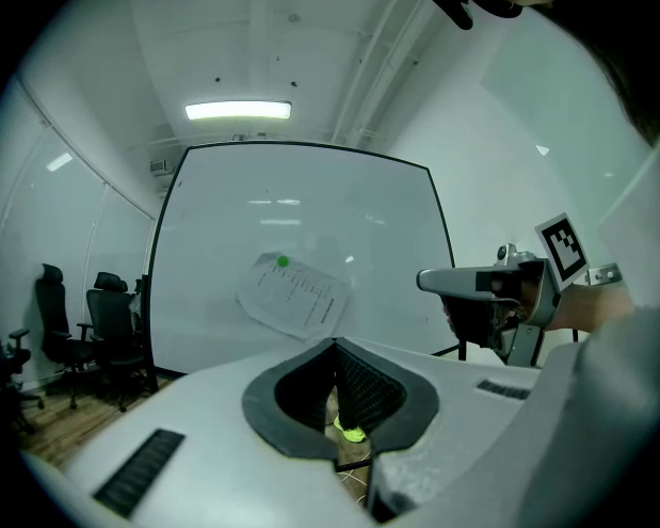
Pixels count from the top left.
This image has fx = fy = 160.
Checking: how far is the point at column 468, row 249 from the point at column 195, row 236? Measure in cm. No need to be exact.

Roughly 166 centimeters.

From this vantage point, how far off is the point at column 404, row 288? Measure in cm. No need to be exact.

The point at column 404, row 288 sits about 55 centimeters away.

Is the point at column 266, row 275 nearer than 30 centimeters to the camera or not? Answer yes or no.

no

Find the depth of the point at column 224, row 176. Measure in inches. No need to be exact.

That's 20 inches.

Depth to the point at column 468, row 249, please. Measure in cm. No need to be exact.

The point at column 468, row 249 sits about 104 centimeters away.

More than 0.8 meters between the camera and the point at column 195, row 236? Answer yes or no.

no

